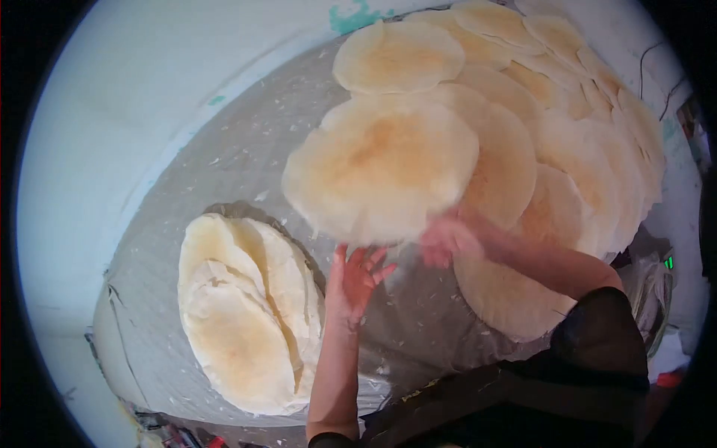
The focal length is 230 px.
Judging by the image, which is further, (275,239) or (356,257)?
(275,239)

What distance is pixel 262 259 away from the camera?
0.460 metres

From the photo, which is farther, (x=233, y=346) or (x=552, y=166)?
(x=233, y=346)

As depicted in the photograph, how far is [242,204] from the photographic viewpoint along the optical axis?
1.702 feet

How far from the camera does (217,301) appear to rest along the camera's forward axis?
0.443 m

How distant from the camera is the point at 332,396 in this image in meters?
0.266

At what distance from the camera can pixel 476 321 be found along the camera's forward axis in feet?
1.232

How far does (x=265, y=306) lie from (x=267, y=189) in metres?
0.272

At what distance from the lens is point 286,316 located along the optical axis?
0.424m

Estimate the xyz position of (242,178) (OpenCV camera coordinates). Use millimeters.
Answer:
(-327, -120, 530)

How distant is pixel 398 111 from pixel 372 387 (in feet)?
1.930

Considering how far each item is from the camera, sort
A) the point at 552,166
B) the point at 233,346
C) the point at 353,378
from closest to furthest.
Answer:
the point at 353,378, the point at 552,166, the point at 233,346

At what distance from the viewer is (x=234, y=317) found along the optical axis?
16.95 inches

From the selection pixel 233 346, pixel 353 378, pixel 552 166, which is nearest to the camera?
pixel 353 378

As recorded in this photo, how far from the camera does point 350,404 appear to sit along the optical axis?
0.914 ft

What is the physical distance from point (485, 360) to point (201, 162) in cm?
92.5

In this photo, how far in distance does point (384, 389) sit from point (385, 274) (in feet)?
0.846

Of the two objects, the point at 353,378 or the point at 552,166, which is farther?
the point at 552,166

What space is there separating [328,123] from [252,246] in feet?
1.084

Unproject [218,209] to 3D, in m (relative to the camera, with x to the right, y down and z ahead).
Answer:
(-0.402, -0.041, 0.527)

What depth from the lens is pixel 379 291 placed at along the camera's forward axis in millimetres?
428

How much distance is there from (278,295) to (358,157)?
0.321 meters

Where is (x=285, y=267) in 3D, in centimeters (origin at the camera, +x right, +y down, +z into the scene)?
(-16.5, 8.7, 44.0)
